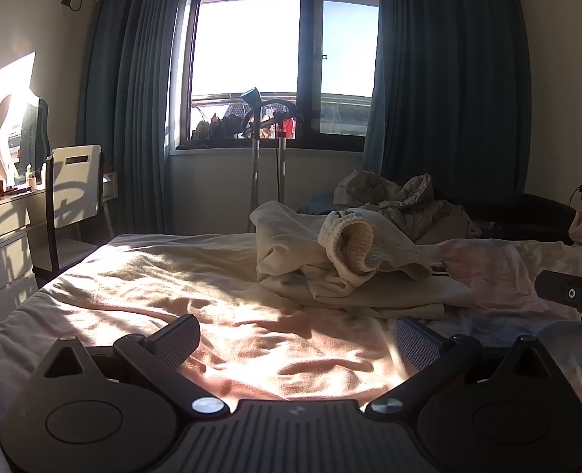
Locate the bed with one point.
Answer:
[146, 290]

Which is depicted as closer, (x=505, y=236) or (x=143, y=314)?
(x=143, y=314)

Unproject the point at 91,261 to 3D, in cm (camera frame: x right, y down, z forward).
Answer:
(-41.2, 4.9, 52.9)

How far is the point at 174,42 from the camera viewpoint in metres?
1.525

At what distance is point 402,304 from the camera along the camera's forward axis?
469 millimetres

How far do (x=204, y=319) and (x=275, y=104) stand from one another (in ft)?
3.846

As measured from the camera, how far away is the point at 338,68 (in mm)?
1745

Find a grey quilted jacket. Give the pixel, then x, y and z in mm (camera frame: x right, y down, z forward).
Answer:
(406,205), at (521, -145, 1306)

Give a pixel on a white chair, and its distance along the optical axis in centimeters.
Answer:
(77, 185), 110.3 centimeters

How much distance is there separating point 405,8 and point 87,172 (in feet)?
6.499

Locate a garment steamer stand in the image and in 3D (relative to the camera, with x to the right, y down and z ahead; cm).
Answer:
[254, 167], at (-17.3, -32.8, 141.3)

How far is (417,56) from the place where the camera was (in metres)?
1.486

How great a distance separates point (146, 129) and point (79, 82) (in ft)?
2.263

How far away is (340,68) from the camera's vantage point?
1.743 metres

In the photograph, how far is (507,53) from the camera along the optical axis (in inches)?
55.94

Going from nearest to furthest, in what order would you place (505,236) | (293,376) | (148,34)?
(293,376), (505,236), (148,34)

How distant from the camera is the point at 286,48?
172.4 cm

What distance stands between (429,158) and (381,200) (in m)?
0.507

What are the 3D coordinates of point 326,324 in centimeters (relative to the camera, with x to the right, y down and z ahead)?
(5.2, 12.9, 43.0)

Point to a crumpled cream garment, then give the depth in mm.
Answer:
[341, 266], 447 mm

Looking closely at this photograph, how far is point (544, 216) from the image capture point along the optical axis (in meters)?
1.358

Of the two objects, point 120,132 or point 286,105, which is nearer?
point 286,105
